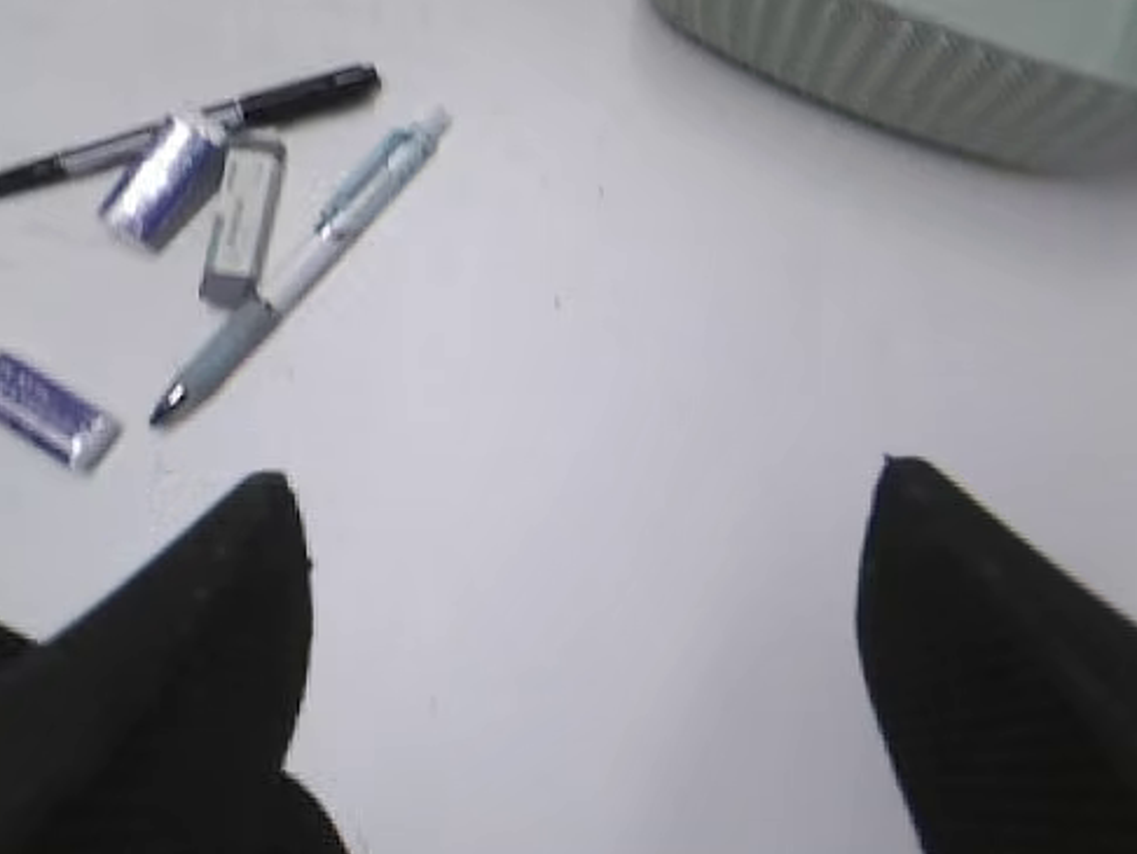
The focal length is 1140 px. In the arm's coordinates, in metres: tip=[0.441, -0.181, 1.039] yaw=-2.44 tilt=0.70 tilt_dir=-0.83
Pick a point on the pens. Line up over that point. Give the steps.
Pens: at (293, 279)
Where the gripper would land: (600, 609)
Gap right in the image ≈ -0.102 m
Gap up in the image ≈ 0.109 m
Image right, in the arm's axes = (cos(yaw), sin(yaw)) = (cos(-2.44), sin(-2.44)) = (-0.764, -0.645)
Image up, in the arm's axes = (-sin(yaw), cos(yaw)) = (0.645, -0.764)
Move = gap right × image right + gap up × image up = -0.102 × (-0.764, -0.645) + 0.109 × (0.645, -0.764) = (0.148, -0.017) m
Target = tip + move = (0.441, -0.181) + (0.148, -0.017) = (0.589, -0.198) m
Length of the move = √(0.148² + (-0.017)²) = 0.149 m
Lined up to begin with (within 0.02 m)? 0.149 ≥ 0.02, so no
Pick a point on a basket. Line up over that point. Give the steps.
Basket: at (904, 52)
Where the gripper would land: (600, 609)
Gap right in the image ≈ 0.092 m
Gap up in the image ≈ 0.158 m
Image right, in the arm's axes = (cos(yaw), sin(yaw)) = (cos(-2.44), sin(-2.44)) = (-0.764, -0.645)
Image up, in the arm's axes = (-sin(yaw), cos(yaw)) = (0.645, -0.764)
Move = gap right × image right + gap up × image up = 0.092 × (-0.764, -0.645) + 0.158 × (0.645, -0.764) = (0.032, -0.180) m
Target = tip + move = (0.441, -0.181) + (0.032, -0.180) = (0.473, -0.361) m
Length of the move = √(0.032² + (-0.180)²) = 0.183 m
Lined up to begin with (within 0.02 m)? 0.183 ≥ 0.02, so no
